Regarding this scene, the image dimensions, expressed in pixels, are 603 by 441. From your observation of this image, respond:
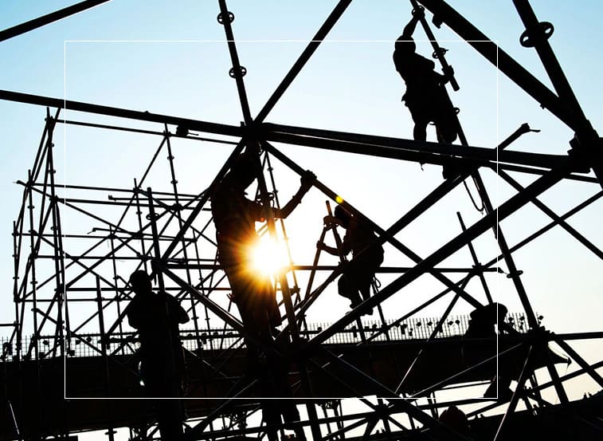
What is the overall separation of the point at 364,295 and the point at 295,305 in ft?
3.76

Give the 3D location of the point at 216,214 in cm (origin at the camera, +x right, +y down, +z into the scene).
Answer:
(-88, -7, 602)

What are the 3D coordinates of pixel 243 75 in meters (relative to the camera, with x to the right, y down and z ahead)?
(-0.54, -1.36, 5.46)

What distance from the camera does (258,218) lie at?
19.7 feet

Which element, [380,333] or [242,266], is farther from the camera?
[380,333]

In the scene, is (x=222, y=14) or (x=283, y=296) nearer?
(x=283, y=296)

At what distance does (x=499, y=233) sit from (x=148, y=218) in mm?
5582

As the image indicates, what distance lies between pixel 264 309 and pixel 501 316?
270 cm

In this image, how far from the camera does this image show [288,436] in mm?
7082

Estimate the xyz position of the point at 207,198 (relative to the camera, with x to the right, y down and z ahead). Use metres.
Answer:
(-0.96, -0.22, 5.95)

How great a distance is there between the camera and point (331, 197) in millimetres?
5359

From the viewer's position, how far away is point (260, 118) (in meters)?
5.16

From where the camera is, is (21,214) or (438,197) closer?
(438,197)

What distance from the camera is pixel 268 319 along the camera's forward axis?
5.35m

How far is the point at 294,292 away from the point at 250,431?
2213mm

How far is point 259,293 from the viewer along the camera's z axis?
5426 millimetres

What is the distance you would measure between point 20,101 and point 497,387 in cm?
517

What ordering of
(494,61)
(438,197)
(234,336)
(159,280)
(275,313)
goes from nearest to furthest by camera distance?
(494,61), (438,197), (275,313), (159,280), (234,336)

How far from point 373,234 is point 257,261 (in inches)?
95.8

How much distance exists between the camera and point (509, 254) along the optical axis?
5.31m

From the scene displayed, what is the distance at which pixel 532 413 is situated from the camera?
579cm

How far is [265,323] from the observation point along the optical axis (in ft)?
17.6

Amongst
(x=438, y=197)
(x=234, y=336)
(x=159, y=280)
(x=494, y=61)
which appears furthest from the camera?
(x=234, y=336)
